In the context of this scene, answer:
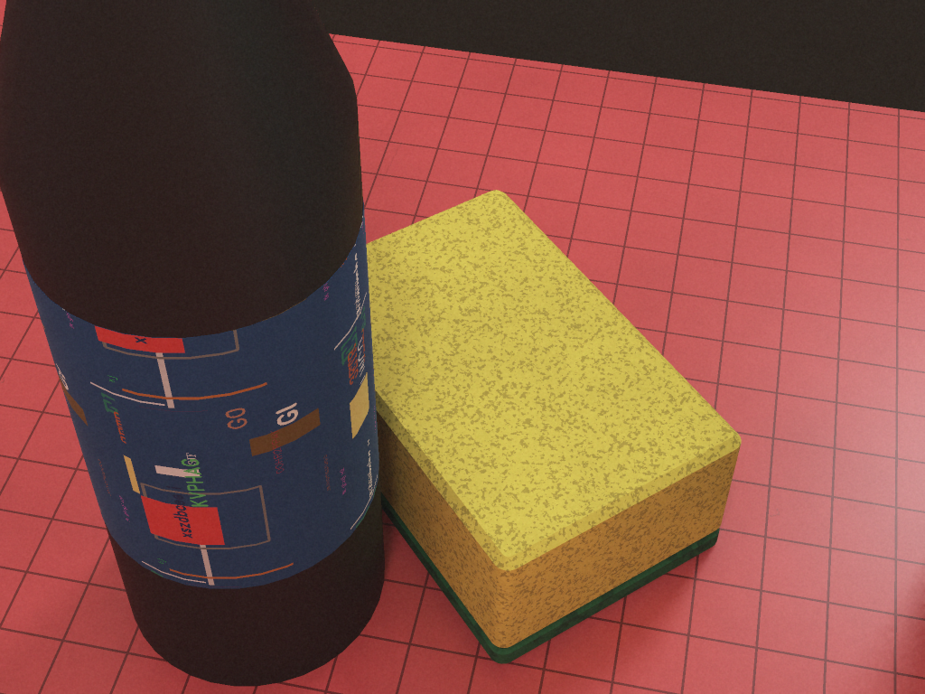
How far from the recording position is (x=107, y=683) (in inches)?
12.50

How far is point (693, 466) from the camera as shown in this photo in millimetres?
309

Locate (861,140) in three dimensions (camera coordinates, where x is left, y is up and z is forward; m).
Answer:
(-0.124, 0.064, 0.444)

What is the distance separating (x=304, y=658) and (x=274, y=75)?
0.149m

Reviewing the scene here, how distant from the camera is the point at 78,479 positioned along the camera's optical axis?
35.5cm

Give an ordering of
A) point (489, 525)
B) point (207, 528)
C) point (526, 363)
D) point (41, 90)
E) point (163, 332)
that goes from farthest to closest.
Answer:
point (526, 363) → point (489, 525) → point (207, 528) → point (163, 332) → point (41, 90)

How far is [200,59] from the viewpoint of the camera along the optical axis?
8.03 inches

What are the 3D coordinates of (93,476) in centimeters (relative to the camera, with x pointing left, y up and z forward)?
(7.2, -2.5, 28.0)

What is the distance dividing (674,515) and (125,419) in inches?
5.05

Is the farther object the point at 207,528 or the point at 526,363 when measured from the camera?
the point at 526,363

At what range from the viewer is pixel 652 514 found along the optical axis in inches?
12.27

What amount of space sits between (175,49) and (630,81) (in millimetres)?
281

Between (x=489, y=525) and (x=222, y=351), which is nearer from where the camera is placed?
(x=222, y=351)

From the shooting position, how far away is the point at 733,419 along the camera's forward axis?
369 mm

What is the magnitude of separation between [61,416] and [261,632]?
0.328 ft

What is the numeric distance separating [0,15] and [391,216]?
16.8 cm

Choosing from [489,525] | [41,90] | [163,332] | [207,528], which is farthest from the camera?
[489,525]

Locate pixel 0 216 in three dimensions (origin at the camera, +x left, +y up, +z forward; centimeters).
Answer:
(13.5, 3.8, 41.8)

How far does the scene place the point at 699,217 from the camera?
0.420 metres

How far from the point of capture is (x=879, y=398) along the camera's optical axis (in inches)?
14.73

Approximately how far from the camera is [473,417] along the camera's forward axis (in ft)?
1.038

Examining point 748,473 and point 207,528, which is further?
point 748,473

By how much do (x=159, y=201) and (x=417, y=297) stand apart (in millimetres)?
134
